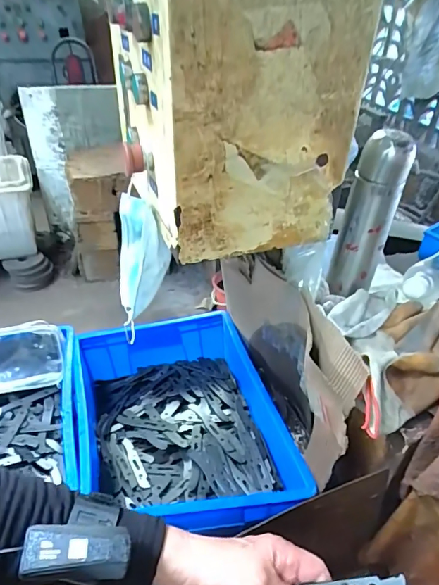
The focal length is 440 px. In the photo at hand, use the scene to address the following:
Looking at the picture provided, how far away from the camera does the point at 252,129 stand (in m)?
0.45

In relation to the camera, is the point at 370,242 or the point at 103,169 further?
the point at 103,169

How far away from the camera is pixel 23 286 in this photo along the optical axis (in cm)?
217.2

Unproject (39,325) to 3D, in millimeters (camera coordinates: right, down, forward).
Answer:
(-328, 63, 796)

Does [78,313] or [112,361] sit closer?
[112,361]

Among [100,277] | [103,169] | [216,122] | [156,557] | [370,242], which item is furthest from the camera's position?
[100,277]

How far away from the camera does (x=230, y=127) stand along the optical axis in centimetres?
43.7

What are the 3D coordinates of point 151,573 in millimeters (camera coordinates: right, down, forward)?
(-52, 218, 315)

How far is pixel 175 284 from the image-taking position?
2226 mm

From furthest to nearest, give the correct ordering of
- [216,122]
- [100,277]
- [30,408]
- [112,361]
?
[100,277], [112,361], [30,408], [216,122]

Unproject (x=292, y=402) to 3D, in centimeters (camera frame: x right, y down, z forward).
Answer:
(12.7, 19.3, 74.3)

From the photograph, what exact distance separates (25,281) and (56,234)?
35.0 cm

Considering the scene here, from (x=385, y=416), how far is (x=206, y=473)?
0.958 ft

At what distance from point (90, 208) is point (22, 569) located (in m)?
1.95

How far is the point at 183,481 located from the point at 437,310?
42.6 cm

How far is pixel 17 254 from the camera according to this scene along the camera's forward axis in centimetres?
210.5

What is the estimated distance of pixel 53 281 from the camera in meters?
2.21

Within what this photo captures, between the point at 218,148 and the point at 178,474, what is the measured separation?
0.47 meters

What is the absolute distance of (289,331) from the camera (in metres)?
0.66

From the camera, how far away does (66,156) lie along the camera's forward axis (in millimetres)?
2210

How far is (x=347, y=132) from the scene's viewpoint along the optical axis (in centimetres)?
49.2

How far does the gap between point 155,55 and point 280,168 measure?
6.16 inches

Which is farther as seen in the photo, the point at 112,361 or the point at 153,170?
the point at 112,361
